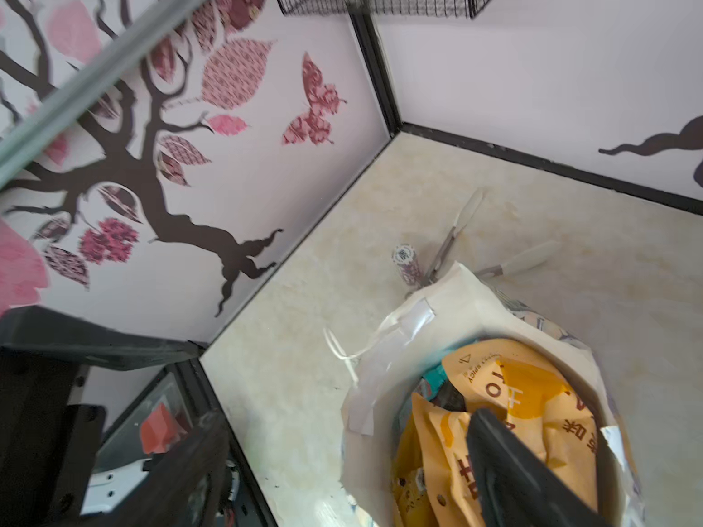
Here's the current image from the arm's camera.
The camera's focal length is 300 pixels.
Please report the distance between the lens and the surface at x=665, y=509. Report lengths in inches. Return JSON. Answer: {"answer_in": 12.7}
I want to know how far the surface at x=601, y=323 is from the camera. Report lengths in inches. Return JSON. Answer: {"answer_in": 16.5}
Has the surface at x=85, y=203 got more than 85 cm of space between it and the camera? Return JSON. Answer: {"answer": false}
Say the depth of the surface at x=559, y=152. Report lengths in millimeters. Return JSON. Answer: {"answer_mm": 566}
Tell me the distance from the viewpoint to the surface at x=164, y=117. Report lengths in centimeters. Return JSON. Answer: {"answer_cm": 49.8}
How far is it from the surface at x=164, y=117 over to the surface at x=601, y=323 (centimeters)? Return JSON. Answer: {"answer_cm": 72.2}
